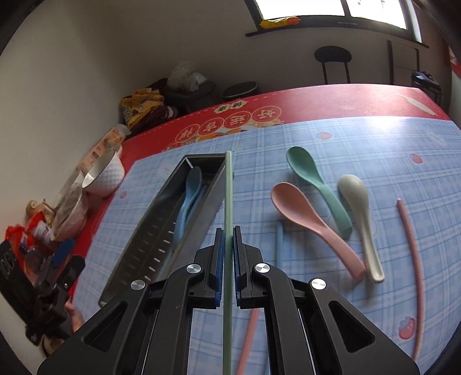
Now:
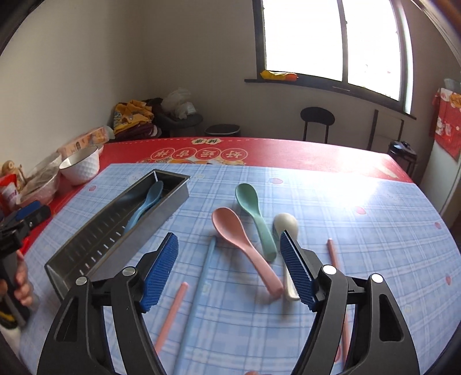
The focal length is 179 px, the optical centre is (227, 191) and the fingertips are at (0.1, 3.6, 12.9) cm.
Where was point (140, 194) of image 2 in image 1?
[177, 188]
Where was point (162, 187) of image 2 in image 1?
[201, 174]
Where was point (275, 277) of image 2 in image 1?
[356, 258]
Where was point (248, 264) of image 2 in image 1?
[325, 247]
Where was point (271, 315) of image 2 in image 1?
[356, 301]
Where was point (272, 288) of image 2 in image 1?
[355, 272]
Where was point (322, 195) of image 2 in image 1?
[377, 145]
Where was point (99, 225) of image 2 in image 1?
[143, 236]
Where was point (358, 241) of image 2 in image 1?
[423, 197]
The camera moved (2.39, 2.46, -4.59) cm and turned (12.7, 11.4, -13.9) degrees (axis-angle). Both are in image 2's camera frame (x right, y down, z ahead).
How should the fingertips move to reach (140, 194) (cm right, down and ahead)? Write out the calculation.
Match in image 1: (177, 188)
Lens distortion: small
With the camera's turn undone = (177, 188) rotated by (-12.7, -11.4, 13.9) degrees = (132, 211)
Shift in y = 211 - 194 = 17 px
Pixels from centre = 211 - 191 = 20 px
Depth = (focal length * move down - pixels from centre * move ahead) / shift = (179 * 2.46 - 20 * (-4.59)) / 17 = (440.34 - (-91.8)) / 17 = 532.14 / 17 = 31.3 cm
Right of the camera ≈ -16.5 cm
Down from the camera ≈ 0.5 cm
Offset = (right, down, depth) - fingertips = (-16.5, 0.5, 31.3) - (0.1, 3.6, 12.9) = (-16.6, -3.1, 18.4) cm
Between the fingers? no
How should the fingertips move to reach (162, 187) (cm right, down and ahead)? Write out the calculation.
Match in image 1: (201, 174)
Lens distortion: small
With the camera's turn undone = (201, 174) rotated by (-12.7, -11.4, 13.9) degrees = (164, 203)
Shift in y = 203 - 187 = 16 px
Pixels from centre = 203 - 191 = 12 px
Depth = (focal length * move down - pixels from centre * move ahead) / shift = (179 * 2.46 - 12 * (-4.59)) / 16 = (440.34 - (-55.08)) / 16 = 495.42 / 16 = 31.0 cm
Right of the camera ≈ -11.6 cm
Down from the camera ≈ -0.8 cm
Offset = (right, down, depth) - fingertips = (-11.6, -0.8, 31.0) - (0.1, 3.6, 12.9) = (-11.7, -4.4, 18.1) cm
Between the fingers? no
